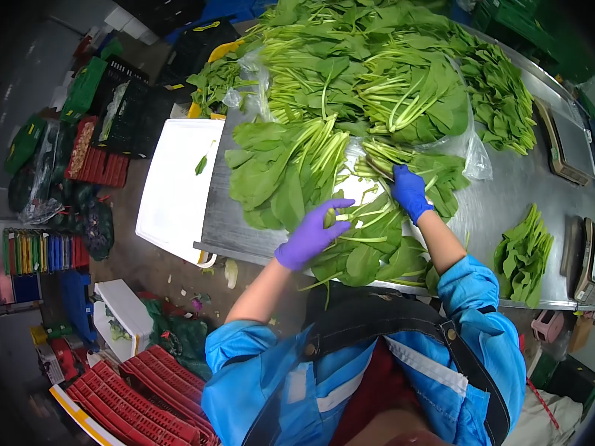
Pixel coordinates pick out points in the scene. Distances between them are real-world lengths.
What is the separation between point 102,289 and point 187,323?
67.5 centimetres

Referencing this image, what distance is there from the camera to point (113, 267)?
1724 millimetres

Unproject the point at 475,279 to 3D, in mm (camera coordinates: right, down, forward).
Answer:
(268, 79, 259)

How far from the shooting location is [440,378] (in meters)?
0.14

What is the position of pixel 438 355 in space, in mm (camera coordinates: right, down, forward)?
(160, 145, 188)

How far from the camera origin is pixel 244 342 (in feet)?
0.94

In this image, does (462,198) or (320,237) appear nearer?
(320,237)

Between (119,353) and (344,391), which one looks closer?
(344,391)

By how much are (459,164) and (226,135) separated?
2.225 feet

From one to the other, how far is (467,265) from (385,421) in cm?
26.9

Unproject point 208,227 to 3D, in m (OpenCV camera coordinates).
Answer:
(-0.267, 0.010, 0.656)

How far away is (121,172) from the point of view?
154.8 centimetres

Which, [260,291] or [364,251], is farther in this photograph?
[364,251]

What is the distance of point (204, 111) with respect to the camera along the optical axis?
977 mm

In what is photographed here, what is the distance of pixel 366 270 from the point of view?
0.52m

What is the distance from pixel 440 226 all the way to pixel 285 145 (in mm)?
403

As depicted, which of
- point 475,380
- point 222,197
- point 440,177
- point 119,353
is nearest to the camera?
point 475,380

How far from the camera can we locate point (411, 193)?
438 mm

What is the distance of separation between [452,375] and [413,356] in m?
0.05

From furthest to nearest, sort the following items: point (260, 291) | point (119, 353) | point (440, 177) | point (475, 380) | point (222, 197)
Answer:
1. point (119, 353)
2. point (222, 197)
3. point (440, 177)
4. point (260, 291)
5. point (475, 380)

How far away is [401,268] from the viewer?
507 mm

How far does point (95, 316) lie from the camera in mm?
1142

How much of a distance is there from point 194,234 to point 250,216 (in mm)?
376
